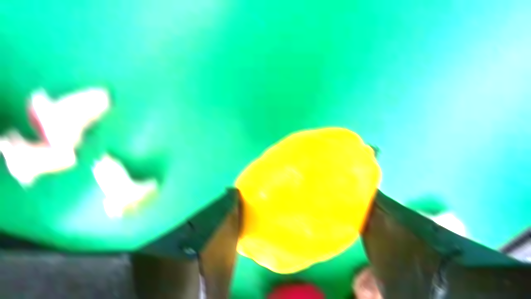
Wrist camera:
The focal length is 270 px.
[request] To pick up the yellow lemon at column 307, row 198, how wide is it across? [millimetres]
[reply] Looks like 43 mm.
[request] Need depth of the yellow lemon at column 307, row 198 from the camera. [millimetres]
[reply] Depth: 87 mm.
